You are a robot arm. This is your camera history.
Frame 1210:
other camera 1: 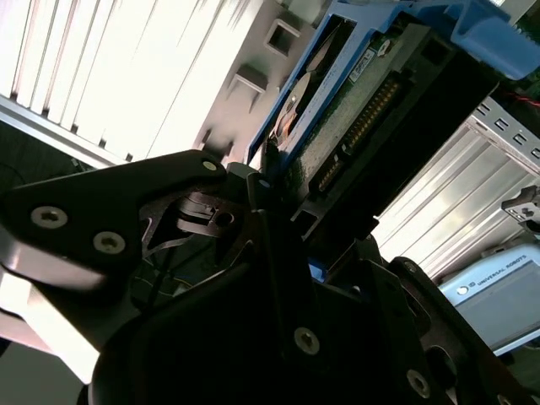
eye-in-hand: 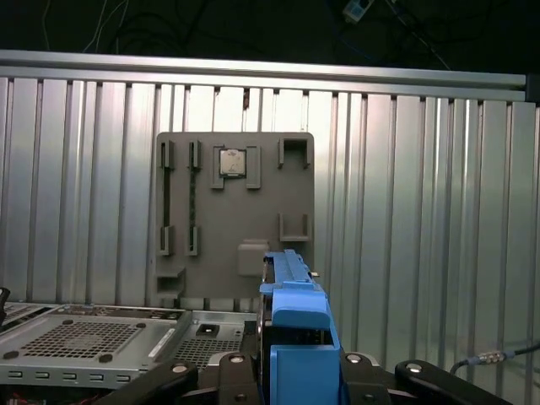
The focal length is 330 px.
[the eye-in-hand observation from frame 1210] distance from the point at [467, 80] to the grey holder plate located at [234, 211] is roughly 36 centimeters
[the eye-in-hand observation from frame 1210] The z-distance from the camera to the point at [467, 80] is 45 centimeters.
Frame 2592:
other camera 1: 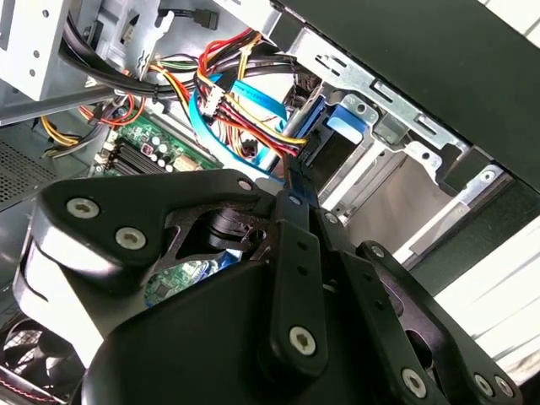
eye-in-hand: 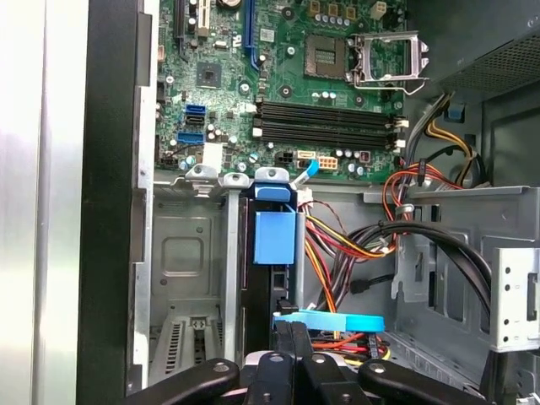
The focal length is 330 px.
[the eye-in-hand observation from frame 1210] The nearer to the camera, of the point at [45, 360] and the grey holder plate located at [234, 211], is the point at [45, 360].
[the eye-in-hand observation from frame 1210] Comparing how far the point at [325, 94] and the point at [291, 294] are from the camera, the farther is the point at [325, 94].
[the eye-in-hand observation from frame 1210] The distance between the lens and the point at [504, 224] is 45 centimeters.
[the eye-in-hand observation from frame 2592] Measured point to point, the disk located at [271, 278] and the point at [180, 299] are 16 centimeters apart.
